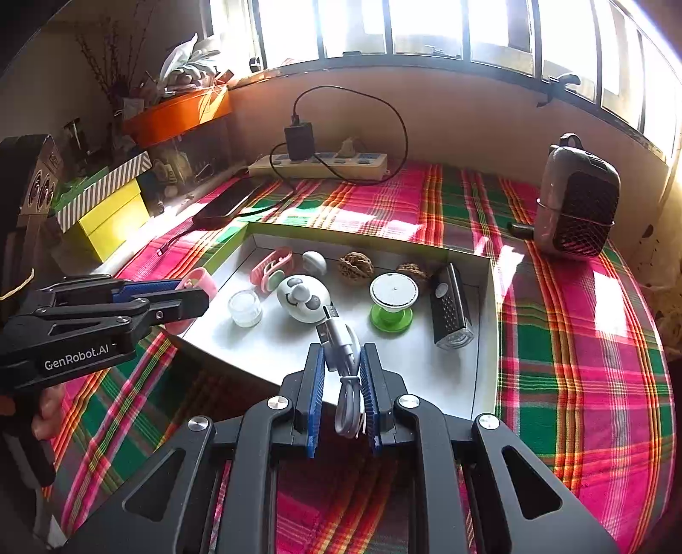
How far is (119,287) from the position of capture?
129mm

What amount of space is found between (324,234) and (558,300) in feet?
0.804

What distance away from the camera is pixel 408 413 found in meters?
0.072

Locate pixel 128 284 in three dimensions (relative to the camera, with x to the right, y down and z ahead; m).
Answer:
(-0.136, -0.001, 0.130)

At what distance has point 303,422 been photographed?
0.231ft

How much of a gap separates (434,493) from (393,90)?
0.534 m

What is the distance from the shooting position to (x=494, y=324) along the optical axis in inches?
5.97

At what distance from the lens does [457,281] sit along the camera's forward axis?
185mm

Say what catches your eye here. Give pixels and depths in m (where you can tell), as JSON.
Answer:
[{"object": "tray", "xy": [408, 362], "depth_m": 0.174}, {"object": "white round smiley gadget", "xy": [302, 298], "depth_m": 0.197}, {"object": "small clear jar", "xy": [245, 307]}, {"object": "coiled grey USB cable", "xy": [341, 341]}, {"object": "green-footed white knob", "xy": [392, 298], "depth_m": 0.176}]

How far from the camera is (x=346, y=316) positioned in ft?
0.684

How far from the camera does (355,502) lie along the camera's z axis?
11.2 cm

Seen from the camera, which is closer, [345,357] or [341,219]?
[345,357]

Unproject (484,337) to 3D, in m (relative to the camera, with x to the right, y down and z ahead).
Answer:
(0.106, 0.037, 0.169)

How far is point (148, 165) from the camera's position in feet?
1.214

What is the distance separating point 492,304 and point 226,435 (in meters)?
0.179

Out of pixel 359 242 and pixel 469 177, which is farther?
pixel 469 177

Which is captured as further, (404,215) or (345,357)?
(404,215)

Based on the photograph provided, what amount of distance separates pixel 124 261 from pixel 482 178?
643mm
